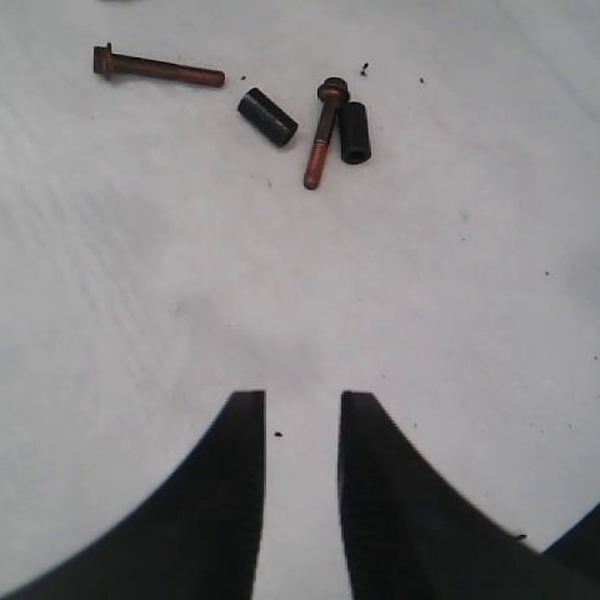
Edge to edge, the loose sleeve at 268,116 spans 0.018 m.
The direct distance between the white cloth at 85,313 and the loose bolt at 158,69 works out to 0.153 m.
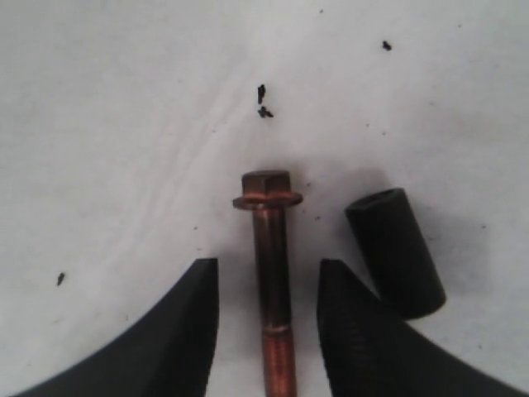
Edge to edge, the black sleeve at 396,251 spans 0.018 m.
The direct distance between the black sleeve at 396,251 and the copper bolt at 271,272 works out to 0.035 m.
